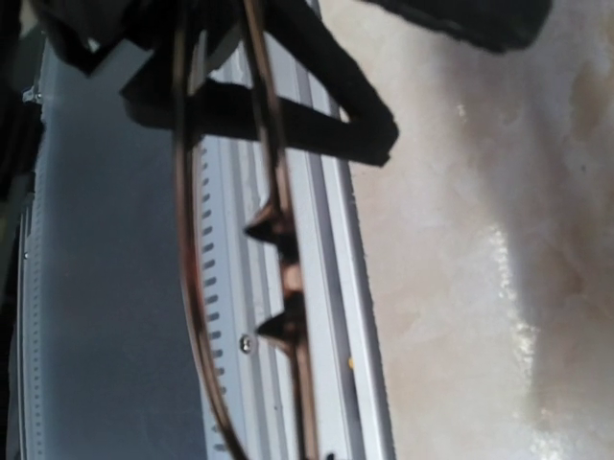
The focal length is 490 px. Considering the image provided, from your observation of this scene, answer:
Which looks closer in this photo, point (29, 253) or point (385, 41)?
point (385, 41)

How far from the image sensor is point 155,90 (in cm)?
12.9

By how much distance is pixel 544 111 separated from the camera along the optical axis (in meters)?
0.167

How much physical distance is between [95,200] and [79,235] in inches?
1.87

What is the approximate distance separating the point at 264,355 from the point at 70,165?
1.265ft

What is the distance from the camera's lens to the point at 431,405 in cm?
18.4

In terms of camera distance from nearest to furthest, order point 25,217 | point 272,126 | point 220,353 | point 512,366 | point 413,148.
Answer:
point 272,126
point 512,366
point 413,148
point 220,353
point 25,217

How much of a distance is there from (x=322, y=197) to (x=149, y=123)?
0.119 meters

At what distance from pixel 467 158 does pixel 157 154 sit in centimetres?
25.3

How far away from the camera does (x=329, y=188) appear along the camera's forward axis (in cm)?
23.9

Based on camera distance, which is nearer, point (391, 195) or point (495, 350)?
point (495, 350)

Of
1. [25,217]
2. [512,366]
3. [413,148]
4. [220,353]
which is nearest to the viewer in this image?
[512,366]

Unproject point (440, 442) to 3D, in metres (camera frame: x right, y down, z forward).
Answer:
(0.054, 0.083, 0.179)

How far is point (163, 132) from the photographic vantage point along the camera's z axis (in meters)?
0.364

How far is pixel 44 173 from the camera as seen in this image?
23.44 inches

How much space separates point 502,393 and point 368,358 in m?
0.062

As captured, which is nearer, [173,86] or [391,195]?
[173,86]

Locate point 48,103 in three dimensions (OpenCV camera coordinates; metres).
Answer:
(-0.361, -0.180, 0.638)

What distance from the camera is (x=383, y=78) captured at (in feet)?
0.734

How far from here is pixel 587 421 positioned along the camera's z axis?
14.2 centimetres

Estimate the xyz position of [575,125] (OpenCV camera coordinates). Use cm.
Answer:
(9.7, -3.8, 15.9)

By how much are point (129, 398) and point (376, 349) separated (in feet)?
0.754

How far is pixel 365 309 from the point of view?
0.215m
